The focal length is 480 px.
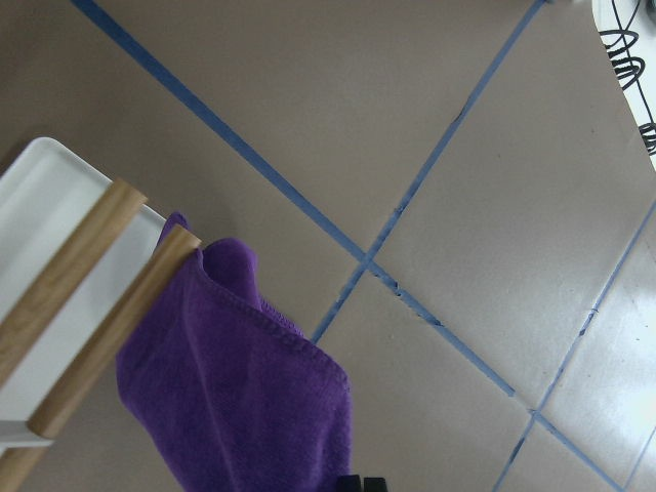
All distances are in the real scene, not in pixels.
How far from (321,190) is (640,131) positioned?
0.533m

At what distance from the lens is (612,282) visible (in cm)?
70.7

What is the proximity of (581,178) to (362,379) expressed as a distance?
39.1 cm

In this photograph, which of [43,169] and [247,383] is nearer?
[247,383]

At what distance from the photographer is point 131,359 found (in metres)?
0.276

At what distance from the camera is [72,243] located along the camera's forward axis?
0.218m

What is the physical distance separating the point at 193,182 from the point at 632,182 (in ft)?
2.088

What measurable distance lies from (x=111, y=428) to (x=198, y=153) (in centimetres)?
21.2

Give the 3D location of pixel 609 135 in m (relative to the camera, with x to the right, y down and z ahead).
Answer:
(0.371, -0.149, 0.628)

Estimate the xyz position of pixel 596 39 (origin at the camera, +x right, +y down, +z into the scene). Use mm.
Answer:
(322, -252, 572)

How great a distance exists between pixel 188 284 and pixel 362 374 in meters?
0.275

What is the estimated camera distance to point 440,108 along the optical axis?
1.507 feet

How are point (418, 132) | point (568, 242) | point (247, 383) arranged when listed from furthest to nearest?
point (568, 242)
point (418, 132)
point (247, 383)

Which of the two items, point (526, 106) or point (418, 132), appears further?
point (526, 106)

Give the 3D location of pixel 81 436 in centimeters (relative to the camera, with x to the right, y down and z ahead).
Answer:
(-17.6, 13.4, 33.9)

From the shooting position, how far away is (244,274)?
0.324 meters

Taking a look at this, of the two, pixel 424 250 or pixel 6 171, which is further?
pixel 424 250

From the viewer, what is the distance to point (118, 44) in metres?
0.303

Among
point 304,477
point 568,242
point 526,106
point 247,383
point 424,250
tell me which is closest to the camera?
point 304,477

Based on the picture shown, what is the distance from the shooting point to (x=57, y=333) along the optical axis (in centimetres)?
31.8

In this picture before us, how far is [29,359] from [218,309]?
17.7 centimetres

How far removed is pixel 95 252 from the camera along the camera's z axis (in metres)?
0.222

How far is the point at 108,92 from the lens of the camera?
0.306 metres
